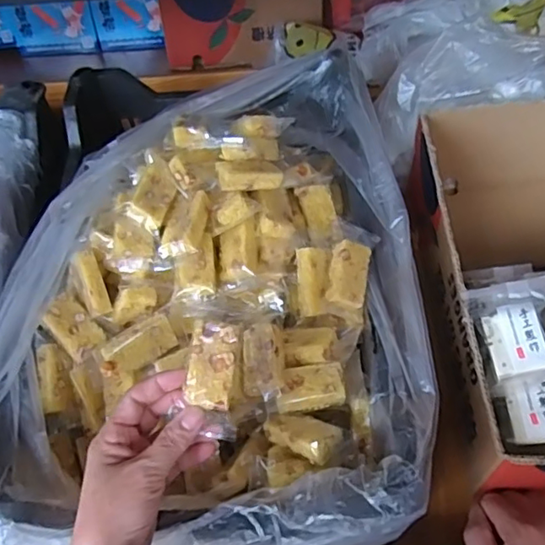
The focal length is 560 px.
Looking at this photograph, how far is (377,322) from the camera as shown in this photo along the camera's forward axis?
0.52 metres

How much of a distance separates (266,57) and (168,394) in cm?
77.8

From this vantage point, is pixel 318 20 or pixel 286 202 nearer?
pixel 286 202

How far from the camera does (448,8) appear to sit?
2.511 feet

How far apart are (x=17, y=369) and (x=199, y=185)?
23.4 centimetres

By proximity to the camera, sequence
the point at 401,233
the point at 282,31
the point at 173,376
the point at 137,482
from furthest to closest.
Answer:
1. the point at 282,31
2. the point at 401,233
3. the point at 173,376
4. the point at 137,482

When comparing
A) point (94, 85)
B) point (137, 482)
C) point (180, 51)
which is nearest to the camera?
point (137, 482)

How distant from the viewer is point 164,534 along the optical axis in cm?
42.8

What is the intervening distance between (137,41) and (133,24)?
0.04m

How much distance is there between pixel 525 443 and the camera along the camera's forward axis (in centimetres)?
47.0

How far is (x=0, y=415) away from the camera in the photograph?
45.8cm

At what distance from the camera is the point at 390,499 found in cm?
38.9

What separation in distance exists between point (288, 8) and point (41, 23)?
518mm

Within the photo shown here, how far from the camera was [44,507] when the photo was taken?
41.6 centimetres

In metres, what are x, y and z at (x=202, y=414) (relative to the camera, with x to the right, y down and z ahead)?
(-0.052, 0.106, 0.417)

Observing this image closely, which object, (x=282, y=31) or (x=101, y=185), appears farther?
(x=282, y=31)

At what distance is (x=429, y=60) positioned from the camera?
25.39 inches

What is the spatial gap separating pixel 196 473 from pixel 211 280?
0.580 feet

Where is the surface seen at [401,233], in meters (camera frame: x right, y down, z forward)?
(0.124, -0.038, 0.540)

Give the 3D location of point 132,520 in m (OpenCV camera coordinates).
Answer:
(-0.094, 0.166, 0.377)

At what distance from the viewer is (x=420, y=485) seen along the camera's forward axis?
39.4 cm

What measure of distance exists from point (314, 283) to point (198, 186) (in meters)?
0.14

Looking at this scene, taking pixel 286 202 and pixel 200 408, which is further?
pixel 286 202
